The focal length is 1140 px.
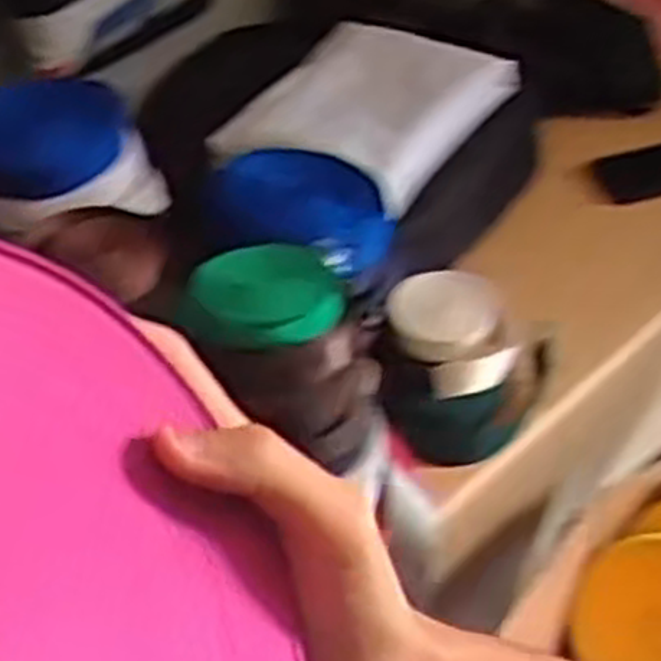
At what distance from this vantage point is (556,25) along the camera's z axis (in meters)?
1.365

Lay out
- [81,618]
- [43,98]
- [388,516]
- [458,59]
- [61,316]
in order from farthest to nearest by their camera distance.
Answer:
1. [458,59]
2. [43,98]
3. [388,516]
4. [61,316]
5. [81,618]

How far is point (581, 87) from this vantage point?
1.314 metres

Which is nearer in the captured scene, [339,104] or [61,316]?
[61,316]

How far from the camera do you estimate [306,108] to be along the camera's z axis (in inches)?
44.84

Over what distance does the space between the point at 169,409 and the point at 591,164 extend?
104.7 centimetres

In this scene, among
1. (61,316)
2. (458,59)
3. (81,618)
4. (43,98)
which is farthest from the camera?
(458,59)

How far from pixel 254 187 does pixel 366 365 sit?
20.0 cm

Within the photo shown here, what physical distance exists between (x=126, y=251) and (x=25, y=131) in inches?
8.71

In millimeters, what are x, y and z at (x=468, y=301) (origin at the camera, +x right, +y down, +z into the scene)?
(118, -25, 998)

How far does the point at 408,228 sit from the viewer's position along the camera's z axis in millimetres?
1105

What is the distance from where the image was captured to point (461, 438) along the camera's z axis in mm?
994

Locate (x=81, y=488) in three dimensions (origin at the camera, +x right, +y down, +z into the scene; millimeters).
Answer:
(-63, 40, 286)

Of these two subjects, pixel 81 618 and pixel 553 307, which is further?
pixel 553 307

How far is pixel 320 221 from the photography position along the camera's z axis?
936 millimetres

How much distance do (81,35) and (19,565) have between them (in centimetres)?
114.4

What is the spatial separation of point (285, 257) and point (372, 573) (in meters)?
0.537

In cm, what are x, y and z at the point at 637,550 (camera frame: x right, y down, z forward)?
(28.6, 20.5, 111.7)

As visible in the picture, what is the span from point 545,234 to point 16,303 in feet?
3.234

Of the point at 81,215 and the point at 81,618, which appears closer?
the point at 81,618

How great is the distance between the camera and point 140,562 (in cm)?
28.8

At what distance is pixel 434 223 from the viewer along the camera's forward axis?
3.703 ft

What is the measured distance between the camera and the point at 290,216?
0.947m
